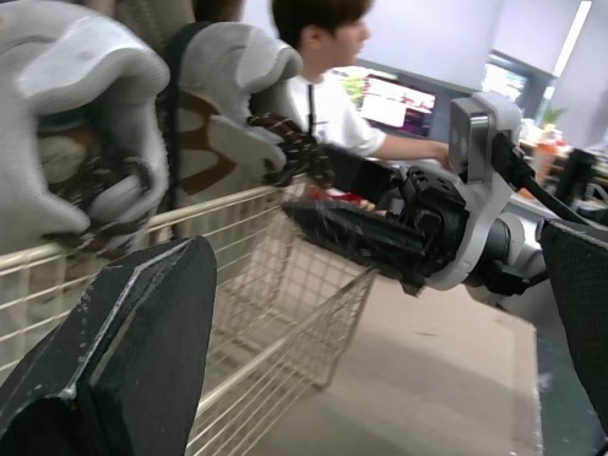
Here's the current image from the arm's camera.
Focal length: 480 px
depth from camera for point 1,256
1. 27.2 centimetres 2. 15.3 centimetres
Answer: 2
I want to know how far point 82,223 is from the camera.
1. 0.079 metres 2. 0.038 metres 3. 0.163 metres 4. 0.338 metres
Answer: 3
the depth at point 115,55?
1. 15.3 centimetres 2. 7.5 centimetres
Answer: 1
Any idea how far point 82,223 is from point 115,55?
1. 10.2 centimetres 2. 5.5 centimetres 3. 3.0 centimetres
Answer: 2
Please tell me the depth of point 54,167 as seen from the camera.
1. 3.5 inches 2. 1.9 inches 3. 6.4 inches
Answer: 3
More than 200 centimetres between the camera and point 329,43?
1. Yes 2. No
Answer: 2
